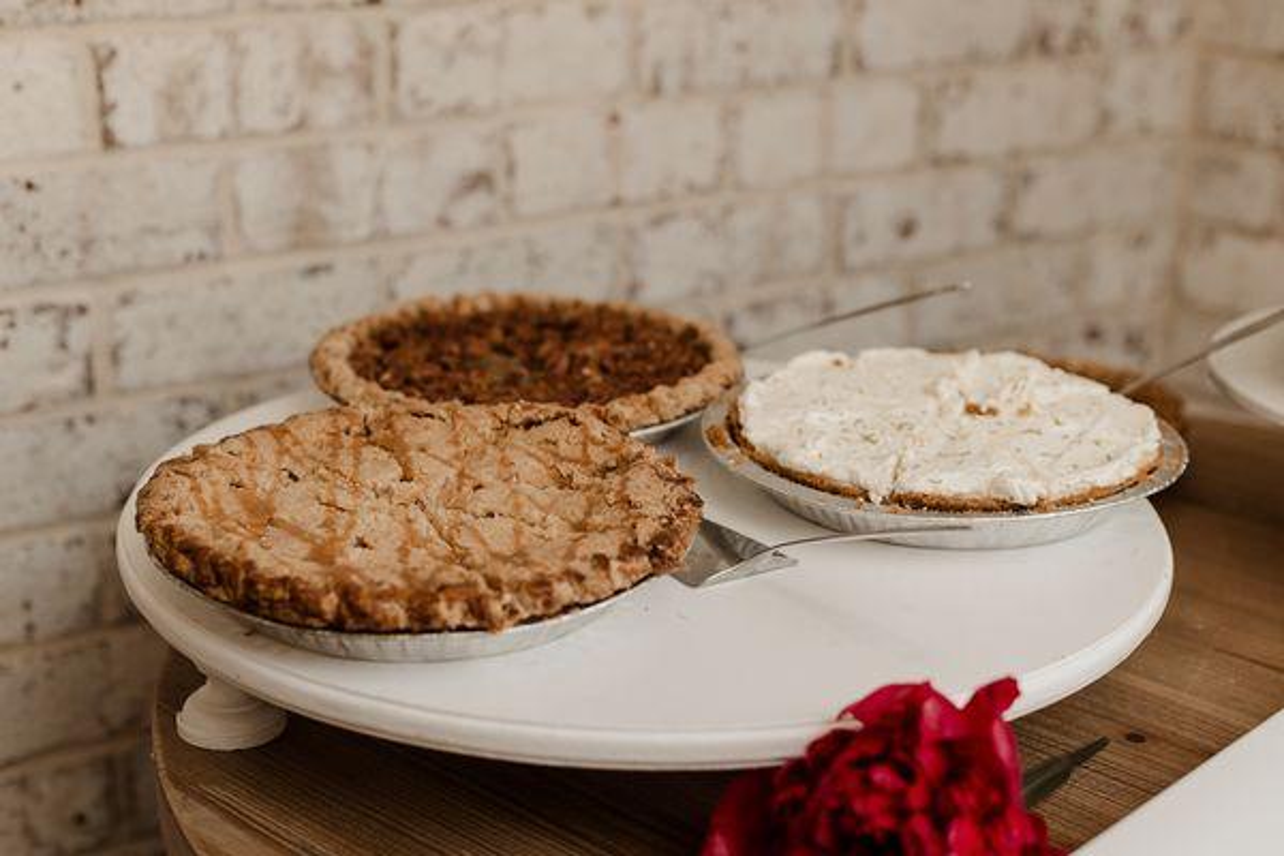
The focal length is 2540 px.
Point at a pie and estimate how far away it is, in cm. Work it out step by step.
Position in the image: (420, 516)
Edges: (138, 525), (698, 508)
Span in the image = √((698 − 138)² + (525 − 508)²) = 560 px
True span ≈ 24.1 cm
Distance = focal length × true span / span in the image = 2540 × 24.1 / 560 = 109.3 cm
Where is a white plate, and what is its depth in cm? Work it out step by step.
Position in the image: (717, 643)
Edges: (161, 634), (1163, 608)
Span in the image = √((1163 − 161)² + (634 − 608)²) = 1002 px
True span ≈ 42.0 cm
Distance = focal length × true span / span in the image = 2540 × 42.0 / 1002 = 106.5 cm
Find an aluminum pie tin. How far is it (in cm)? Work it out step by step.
Position in the image: (409, 643)
Edges: (153, 570), (640, 587)
Span in the image = √((640 − 153)² + (587 − 570)²) = 487 px
True span ≈ 19.6 cm
Distance = focal length × true span / span in the image = 2540 × 19.6 / 487 = 102.2 cm
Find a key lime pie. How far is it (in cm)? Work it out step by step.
Position in the image: (946, 431)
Edges: (732, 414), (1156, 444)
Span in the image = √((1156 − 732)² + (444 − 414)²) = 425 px
True span ≈ 20.3 cm
Distance = focal length × true span / span in the image = 2540 × 20.3 / 425 = 121.3 cm
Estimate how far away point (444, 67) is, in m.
1.53
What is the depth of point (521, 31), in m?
1.56
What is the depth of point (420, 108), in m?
1.53
